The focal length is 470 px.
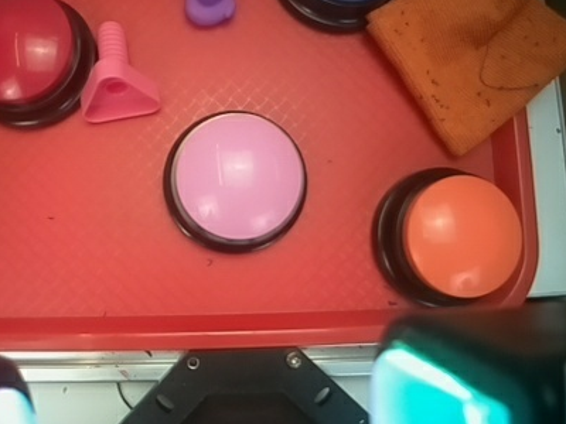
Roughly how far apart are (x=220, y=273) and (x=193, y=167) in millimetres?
69

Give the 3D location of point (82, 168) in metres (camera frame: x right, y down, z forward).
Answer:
(-0.123, -0.027, 0.275)

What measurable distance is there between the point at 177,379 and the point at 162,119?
15.9cm

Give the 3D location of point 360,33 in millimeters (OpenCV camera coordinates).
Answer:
(51, -117, 313)

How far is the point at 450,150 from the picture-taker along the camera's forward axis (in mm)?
308

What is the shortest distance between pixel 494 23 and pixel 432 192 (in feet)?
0.403

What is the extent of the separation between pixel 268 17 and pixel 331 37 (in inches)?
1.70

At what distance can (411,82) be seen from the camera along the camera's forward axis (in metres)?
0.301

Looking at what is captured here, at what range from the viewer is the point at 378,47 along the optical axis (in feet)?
1.033

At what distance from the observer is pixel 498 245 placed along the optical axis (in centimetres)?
27.6

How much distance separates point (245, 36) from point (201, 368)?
209 mm

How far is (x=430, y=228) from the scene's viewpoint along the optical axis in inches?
10.64

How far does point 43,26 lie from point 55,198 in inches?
3.96

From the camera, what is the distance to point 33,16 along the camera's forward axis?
24.0 centimetres

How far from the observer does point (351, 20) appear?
0.994 ft

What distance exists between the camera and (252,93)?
0.976ft

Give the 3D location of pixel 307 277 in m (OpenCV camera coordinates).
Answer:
(0.016, 0.041, 0.293)

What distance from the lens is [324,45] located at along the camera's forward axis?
30.9cm
